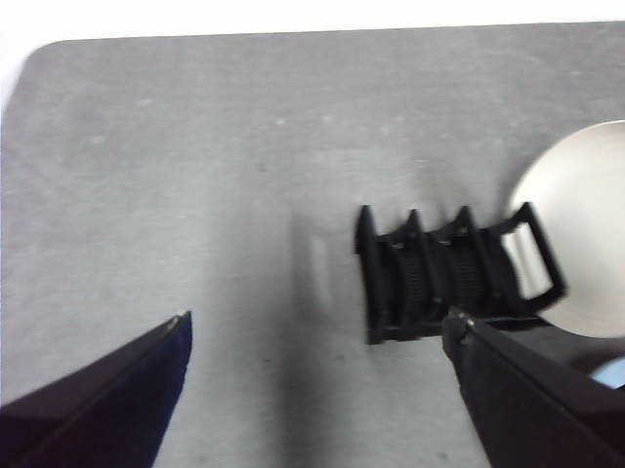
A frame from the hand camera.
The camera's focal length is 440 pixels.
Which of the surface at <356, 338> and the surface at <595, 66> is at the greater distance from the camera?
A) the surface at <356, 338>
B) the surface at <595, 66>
B
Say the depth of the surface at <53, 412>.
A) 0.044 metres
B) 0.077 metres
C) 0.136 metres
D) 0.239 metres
B
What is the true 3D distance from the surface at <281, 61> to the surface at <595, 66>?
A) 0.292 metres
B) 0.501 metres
B
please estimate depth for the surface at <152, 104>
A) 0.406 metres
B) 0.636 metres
B
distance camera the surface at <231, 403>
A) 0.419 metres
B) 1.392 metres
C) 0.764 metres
A
